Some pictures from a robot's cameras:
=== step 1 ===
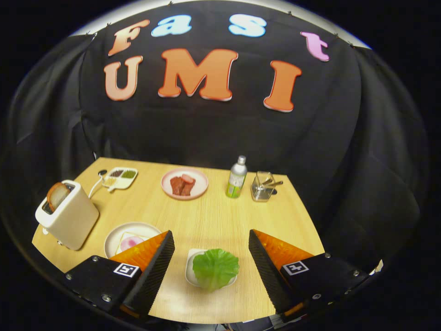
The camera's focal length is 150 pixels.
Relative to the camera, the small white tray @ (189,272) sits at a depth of 0.29 m.
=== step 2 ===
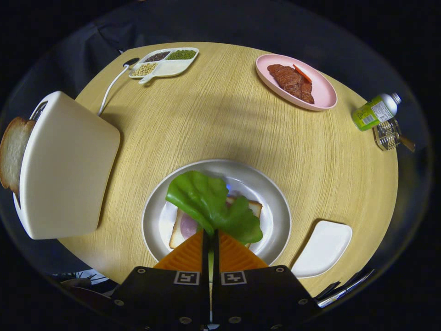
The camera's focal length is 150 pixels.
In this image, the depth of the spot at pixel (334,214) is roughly 0.20 m.
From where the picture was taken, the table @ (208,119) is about 0.24 m away.
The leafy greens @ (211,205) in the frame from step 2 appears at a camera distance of 0.14 m.
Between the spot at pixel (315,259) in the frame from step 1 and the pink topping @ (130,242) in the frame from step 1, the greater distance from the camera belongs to the pink topping @ (130,242) in the frame from step 1.
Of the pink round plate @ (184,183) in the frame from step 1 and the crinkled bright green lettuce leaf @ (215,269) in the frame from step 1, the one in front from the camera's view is the crinkled bright green lettuce leaf.
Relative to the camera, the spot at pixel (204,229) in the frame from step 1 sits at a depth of 0.44 m.
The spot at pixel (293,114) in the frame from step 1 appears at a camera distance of 0.63 m.
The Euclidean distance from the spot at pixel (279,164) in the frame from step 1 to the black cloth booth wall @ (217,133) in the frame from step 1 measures 0.38 m.
